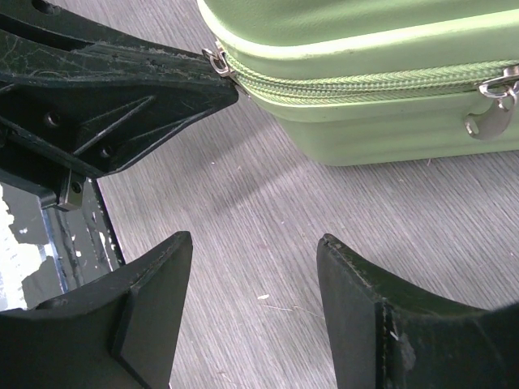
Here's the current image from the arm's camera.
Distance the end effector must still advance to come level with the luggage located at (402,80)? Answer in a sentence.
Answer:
Only counting the approach direction, the luggage located at (402,80) is forward of the fingertip plane by 1.5 cm.
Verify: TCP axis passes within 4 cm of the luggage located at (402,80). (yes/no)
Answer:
no
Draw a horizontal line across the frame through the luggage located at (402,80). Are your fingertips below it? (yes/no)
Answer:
Yes.
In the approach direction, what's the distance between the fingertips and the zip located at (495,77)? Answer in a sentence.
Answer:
In the pointing direction, the distance still to close between the jaws and the zip located at (495,77) is 0.8 cm.
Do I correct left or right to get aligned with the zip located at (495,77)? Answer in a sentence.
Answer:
With the gripper as reference, the zip located at (495,77) sits to the right.
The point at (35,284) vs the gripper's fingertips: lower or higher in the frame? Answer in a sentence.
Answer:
In the frame, the point at (35,284) appears lower than the gripper's fingertips.
